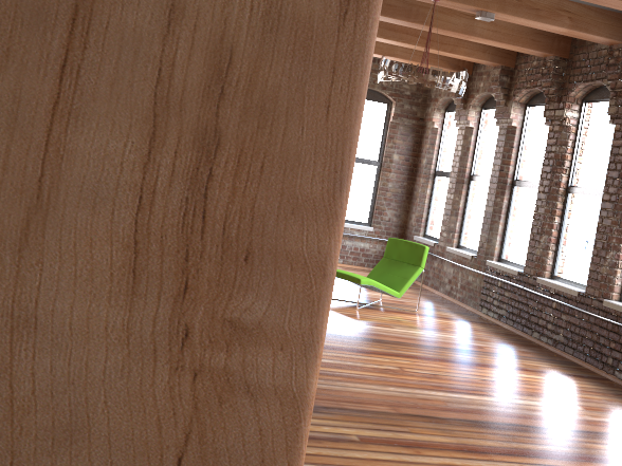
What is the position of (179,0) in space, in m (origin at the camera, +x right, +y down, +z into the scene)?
(-0.09, -0.16, 0.64)

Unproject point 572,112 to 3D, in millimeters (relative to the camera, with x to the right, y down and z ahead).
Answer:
(2864, -1321, 10032)

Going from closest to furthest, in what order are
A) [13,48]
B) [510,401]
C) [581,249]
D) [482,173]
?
[13,48]
[510,401]
[581,249]
[482,173]

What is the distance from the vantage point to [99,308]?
25.5 inches

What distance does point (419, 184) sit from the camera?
1462 cm

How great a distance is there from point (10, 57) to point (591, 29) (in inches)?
339

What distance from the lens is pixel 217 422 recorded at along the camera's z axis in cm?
67

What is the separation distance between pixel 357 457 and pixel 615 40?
5.43 metres

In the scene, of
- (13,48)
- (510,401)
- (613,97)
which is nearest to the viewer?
(13,48)

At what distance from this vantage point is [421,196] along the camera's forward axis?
14.5 meters

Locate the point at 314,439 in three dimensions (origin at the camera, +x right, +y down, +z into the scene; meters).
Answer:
(0.02, 1.12, 5.13)

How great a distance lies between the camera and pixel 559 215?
33.2 feet

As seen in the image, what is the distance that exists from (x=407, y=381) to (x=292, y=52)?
6.46 metres

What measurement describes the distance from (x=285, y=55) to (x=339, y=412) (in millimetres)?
5258

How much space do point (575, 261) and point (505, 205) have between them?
6.56ft

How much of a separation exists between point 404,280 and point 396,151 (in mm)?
4502

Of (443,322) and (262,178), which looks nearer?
(262,178)

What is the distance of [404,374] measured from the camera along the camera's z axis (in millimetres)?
7210

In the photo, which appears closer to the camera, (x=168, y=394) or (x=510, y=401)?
(x=168, y=394)

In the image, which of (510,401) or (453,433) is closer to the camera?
(453,433)

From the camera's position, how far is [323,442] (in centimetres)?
509

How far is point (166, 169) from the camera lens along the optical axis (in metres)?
0.65

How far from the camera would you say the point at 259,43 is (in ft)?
2.13
